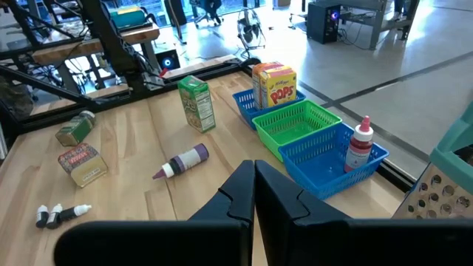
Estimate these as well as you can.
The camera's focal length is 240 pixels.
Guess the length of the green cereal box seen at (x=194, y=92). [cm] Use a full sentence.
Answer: The longest measurement of the green cereal box seen at (x=194, y=92) is around 13.7cm.
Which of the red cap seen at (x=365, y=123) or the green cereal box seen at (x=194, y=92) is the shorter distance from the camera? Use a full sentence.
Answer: Of the red cap seen at (x=365, y=123) and the green cereal box seen at (x=194, y=92), the lower depth value goes to the red cap.
